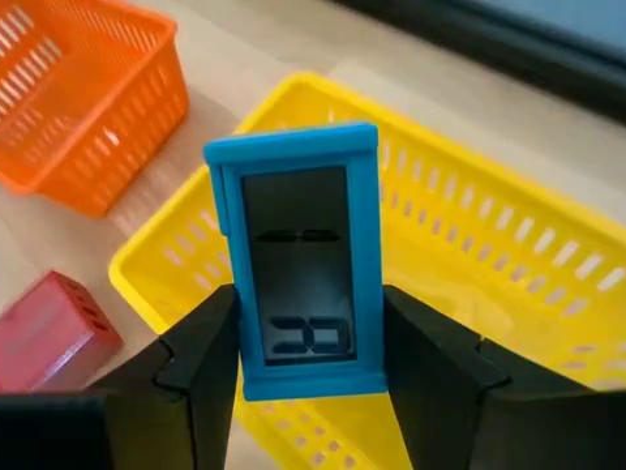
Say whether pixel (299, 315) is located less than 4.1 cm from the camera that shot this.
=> No
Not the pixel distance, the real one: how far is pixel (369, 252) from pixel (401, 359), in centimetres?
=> 2.3 cm
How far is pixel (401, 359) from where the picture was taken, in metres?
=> 0.089 m
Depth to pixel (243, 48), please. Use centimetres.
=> 26.8 cm
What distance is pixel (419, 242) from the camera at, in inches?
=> 7.5 in
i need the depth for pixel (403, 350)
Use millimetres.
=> 87 mm
